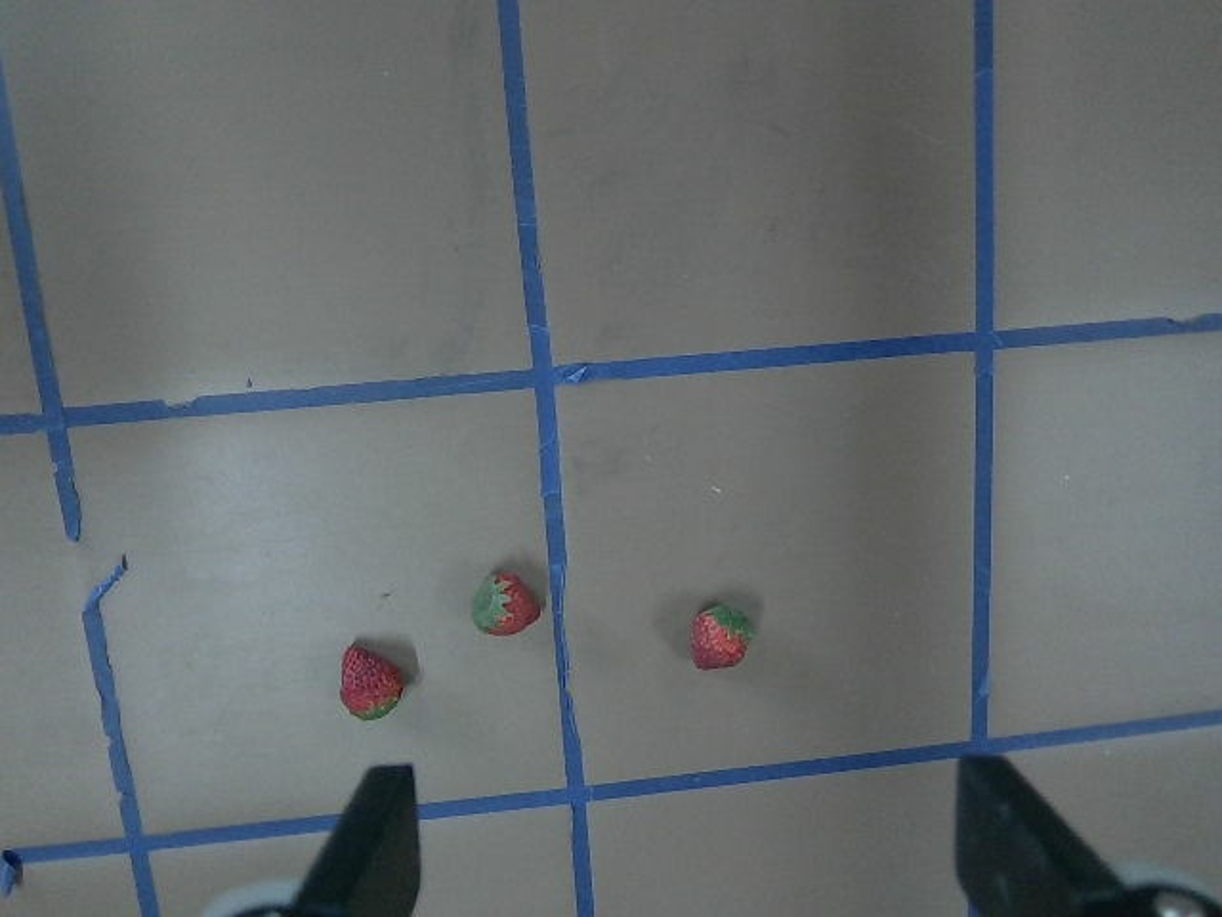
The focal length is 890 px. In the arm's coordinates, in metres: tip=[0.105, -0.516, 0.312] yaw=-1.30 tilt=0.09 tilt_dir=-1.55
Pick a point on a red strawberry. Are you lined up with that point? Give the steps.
Red strawberry: pixel (371, 682)
Spot straight below the gripper: (589, 497)
Error right in the picture ≈ -0.115 m
Error up in the picture ≈ -0.088 m
Picture right, in the arm's axes = (cos(yaw), sin(yaw)) = (cos(-1.30), sin(-1.30)) = (0.267, -0.964)
Picture up, in the arm's axes = (-sin(yaw), cos(yaw)) = (0.964, 0.267)
Move = error right × picture right + error up × picture up = -0.115 × (0.267, -0.964) + (-0.088) × (0.964, 0.267) = (-0.116, 0.087) m
New position = tip + move = (0.105, -0.516) + (-0.116, 0.087) = (-0.011, -0.429) m
Distance to move = √((-0.116)² + 0.087²) = 0.145 m
Lined up (within 0.02 m)? 0.145 ≥ 0.02, so no
